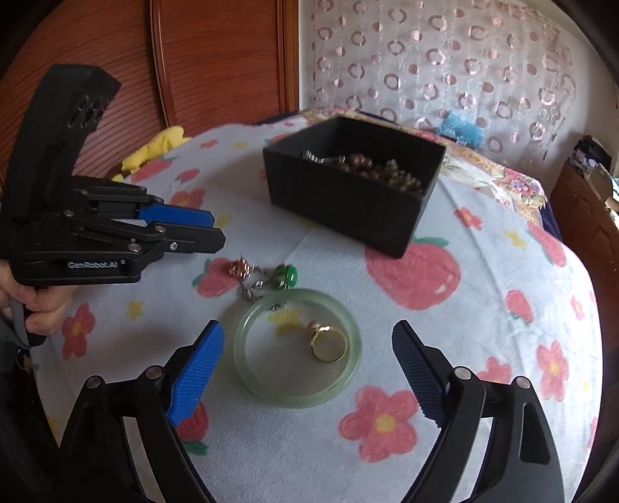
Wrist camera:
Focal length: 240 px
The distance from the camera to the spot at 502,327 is 0.126 meters.
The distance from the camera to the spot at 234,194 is 0.230 meters.
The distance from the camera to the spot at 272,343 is 0.131 meters.
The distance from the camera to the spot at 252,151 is 0.298 meters.
